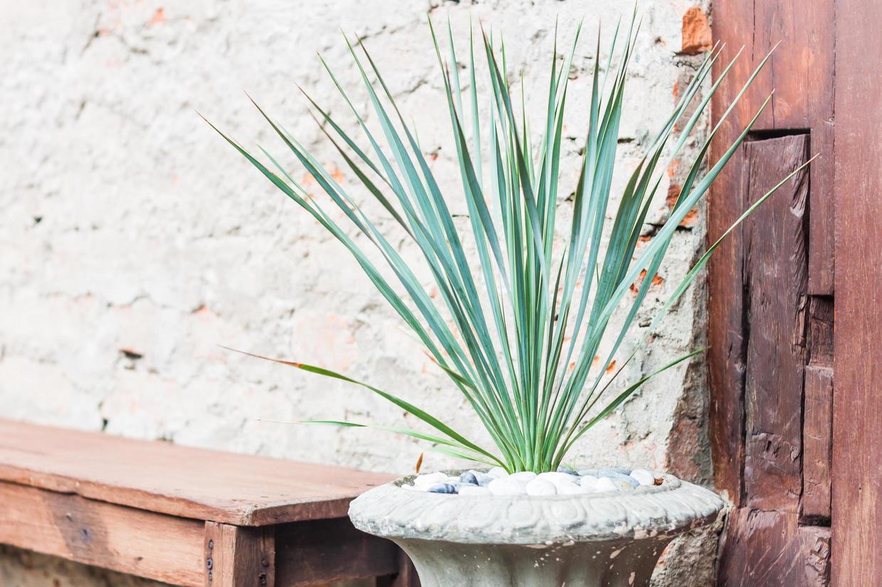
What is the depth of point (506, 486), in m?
2.744
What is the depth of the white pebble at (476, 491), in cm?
273.8
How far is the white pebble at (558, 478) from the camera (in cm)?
274.9
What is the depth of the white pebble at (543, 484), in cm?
272.2
